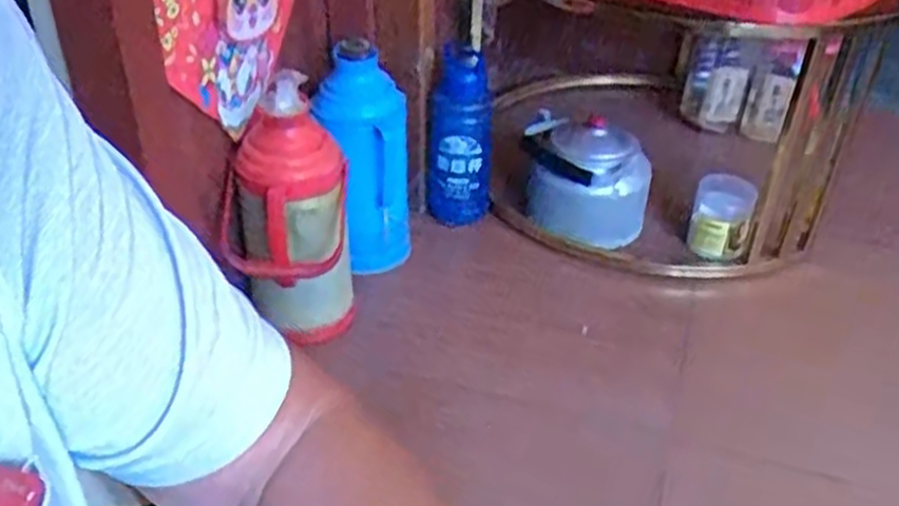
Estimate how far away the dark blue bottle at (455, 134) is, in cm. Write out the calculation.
Endpoints: (461, 43), (454, 226)
Physical size: about 30.9 cm
Apparent size = sqrt((461 - 454)^2 + (226 - 43)^2) = 183 px
Focal length: about 830 px
Depth = focal length * physical size / apparent size = 830 * 30.9 / 183 = 140.1 cm
